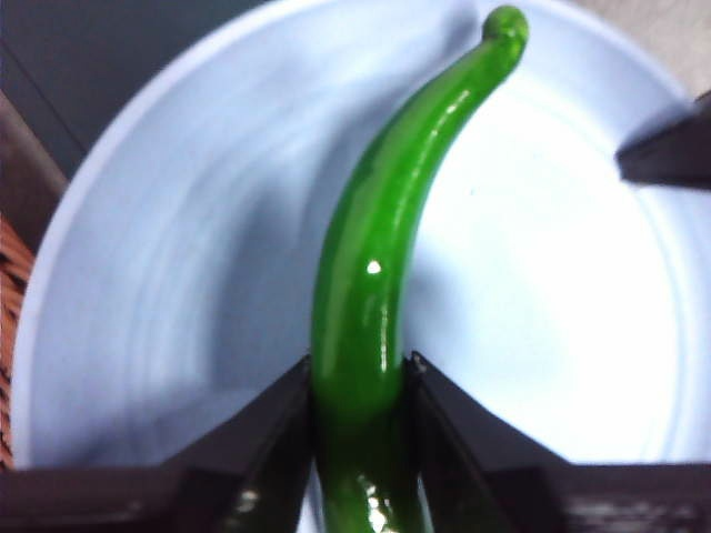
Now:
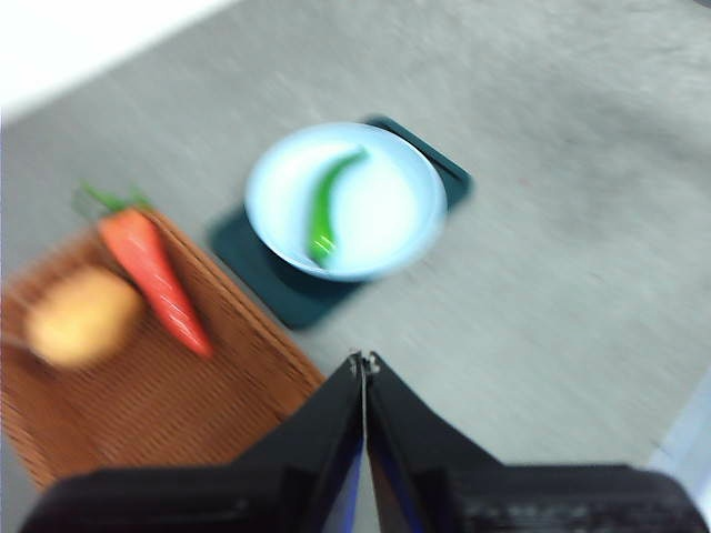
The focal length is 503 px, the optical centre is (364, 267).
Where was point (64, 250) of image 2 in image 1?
out of view
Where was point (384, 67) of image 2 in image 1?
out of view
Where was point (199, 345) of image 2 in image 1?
out of view
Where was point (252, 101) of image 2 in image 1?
out of view
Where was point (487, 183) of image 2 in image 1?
out of view
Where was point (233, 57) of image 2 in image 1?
out of view
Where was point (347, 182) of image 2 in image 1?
out of view
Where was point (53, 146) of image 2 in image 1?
out of view
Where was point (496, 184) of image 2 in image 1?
out of view
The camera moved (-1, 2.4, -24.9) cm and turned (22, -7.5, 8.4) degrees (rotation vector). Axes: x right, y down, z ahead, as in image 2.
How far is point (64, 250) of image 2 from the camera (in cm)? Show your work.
Same point in image 1: out of view, so can't triangulate
Estimated depth: about 45.5 cm
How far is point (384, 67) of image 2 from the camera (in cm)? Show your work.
Same point in image 1: out of view, so can't triangulate
Estimated depth: about 68.2 cm
